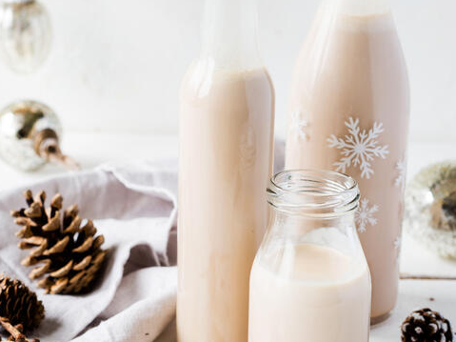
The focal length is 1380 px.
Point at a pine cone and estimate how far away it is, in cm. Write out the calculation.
Position in the image: (58, 245)
Edge pixels: (25, 192), (86, 289)
Apparent size = sqrt((86 - 25)^2 + (289 - 192)^2) = 115 px
True size ≈ 6.9 cm
Depth = focal length * true size / apparent size = 1380 * 6.9 / 115 = 82.8 cm
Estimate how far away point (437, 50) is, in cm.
109.8
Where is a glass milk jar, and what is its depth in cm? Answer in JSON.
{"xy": [309, 305], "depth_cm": 69.9}
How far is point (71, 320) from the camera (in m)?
0.801
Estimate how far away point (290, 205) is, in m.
0.707
